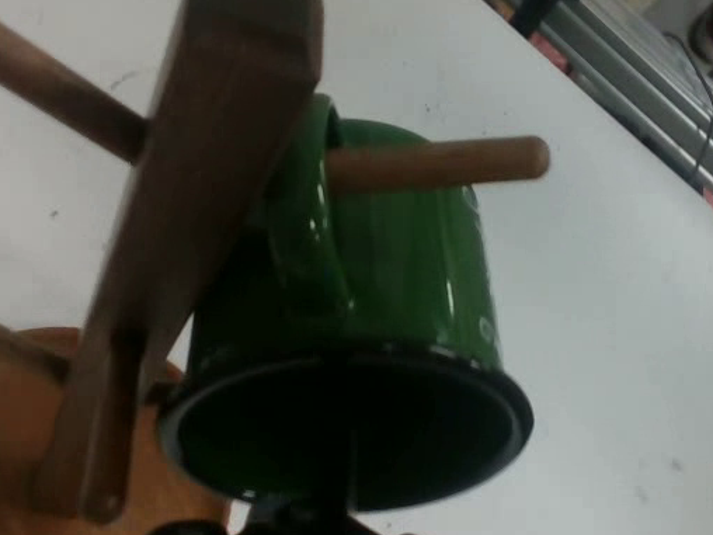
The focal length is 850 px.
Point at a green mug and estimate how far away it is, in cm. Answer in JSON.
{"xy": [347, 340], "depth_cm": 17.6}
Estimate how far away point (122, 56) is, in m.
0.516
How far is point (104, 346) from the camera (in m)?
0.228
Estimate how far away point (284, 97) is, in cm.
14.3
